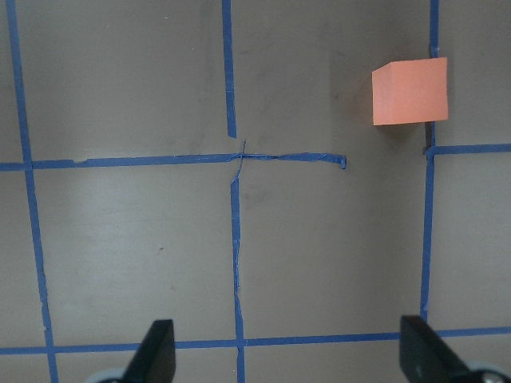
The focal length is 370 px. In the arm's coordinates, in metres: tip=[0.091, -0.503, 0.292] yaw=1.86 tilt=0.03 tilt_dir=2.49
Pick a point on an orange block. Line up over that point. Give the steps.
Orange block: pixel (409, 88)
Going straight down, the gripper lands at: (263, 219)
Gap right in the image ~ 0.149 m
Gap up in the image ~ 0.142 m
Image right, in the arm's axes = (cos(yaw), sin(yaw)) = (cos(1.86), sin(1.86)) = (-0.285, 0.958)
Image up, in the arm's axes = (-sin(yaw), cos(yaw)) = (-0.958, -0.285)
Move = gap right * image right + gap up * image up = 0.149 * (-0.285, 0.958) + 0.142 * (-0.958, -0.285) = (-0.179, 0.102) m
Goal = tip + move = (0.091, -0.503) + (-0.179, 0.102) = (-0.088, -0.401) m
Distance to move = sqrt((-0.179)**2 + 0.102**2) = 0.206 m
Already lined up (within 0.02 m)? 0.206 >= 0.02, so no
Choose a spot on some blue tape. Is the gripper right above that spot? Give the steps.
Blue tape: pixel (226, 28)
Going straight down, the gripper lands at: (263, 219)
Gap right in the image ~ -0.038 m
Gap up in the image ~ 0.222 m
Image right, in the arm's axes = (cos(yaw), sin(yaw)) = (cos(1.86), sin(1.86)) = (-0.285, 0.958)
Image up, in the arm's axes = (-sin(yaw), cos(yaw)) = (-0.958, -0.285)
Move = gap right * image right + gap up * image up = -0.038 * (-0.285, 0.958) + 0.222 * (-0.958, -0.285) = (-0.202, -0.100) m
Goal = tip + move = (0.091, -0.503) + (-0.202, -0.100) = (-0.111, -0.603) m
Distance to move = sqrt((-0.202)**2 + (-0.100)**2) = 0.225 m
Lined up (within 0.02 m)? 0.225 >= 0.02, so no
